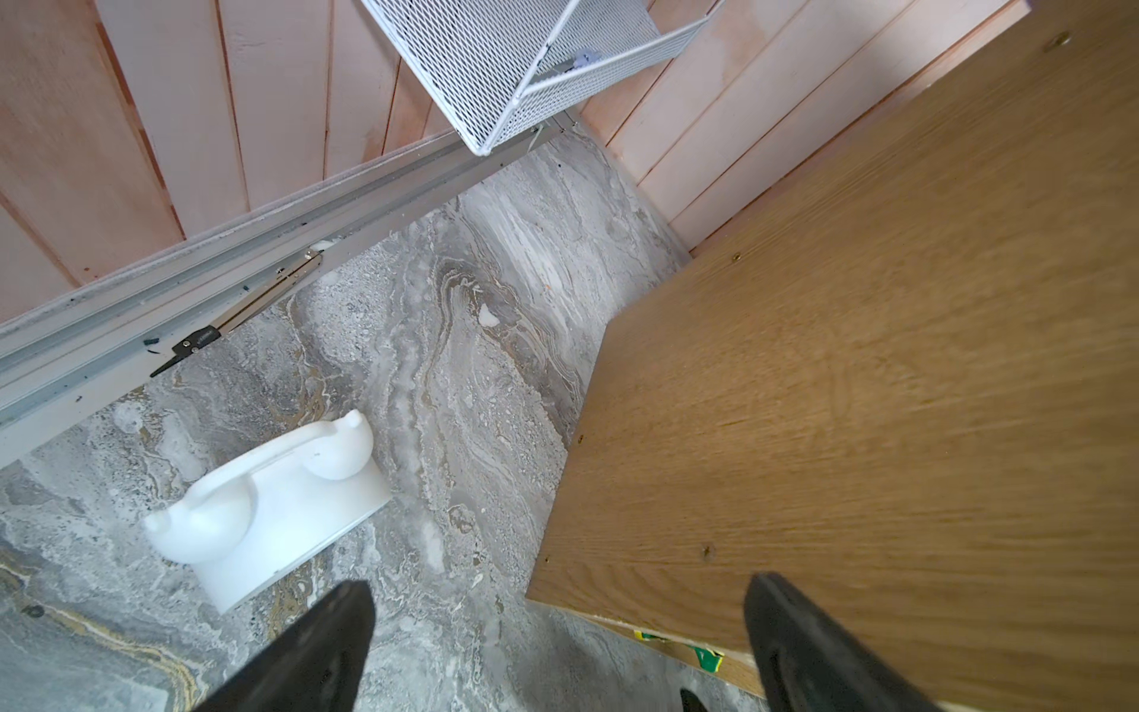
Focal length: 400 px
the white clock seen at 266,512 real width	5 cm
